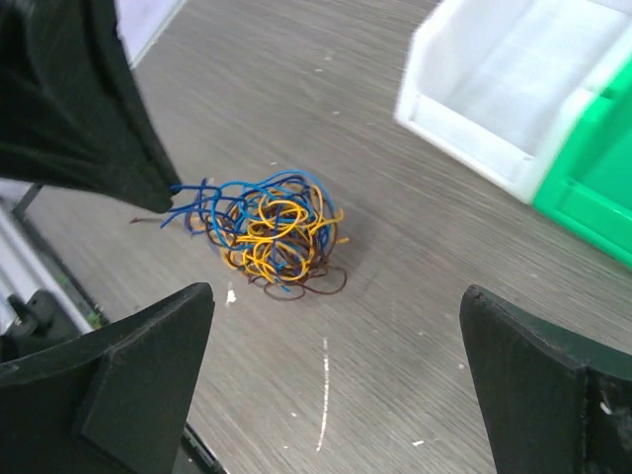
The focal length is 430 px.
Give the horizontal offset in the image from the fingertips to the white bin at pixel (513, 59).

Roughly 5.6 inches to the right for the white bin at pixel (513, 59).

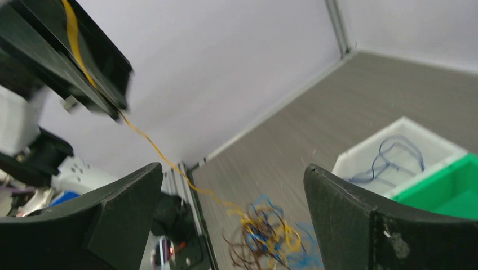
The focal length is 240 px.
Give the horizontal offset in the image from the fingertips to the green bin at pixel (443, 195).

Roughly 13.0 inches to the right for the green bin at pixel (443, 195).

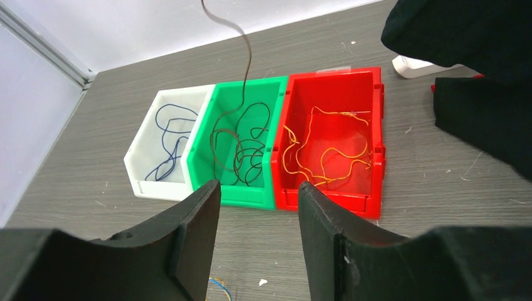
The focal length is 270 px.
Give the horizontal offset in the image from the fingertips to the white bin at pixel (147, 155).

Roughly 7.3 inches to the left for the white bin at pixel (147, 155).

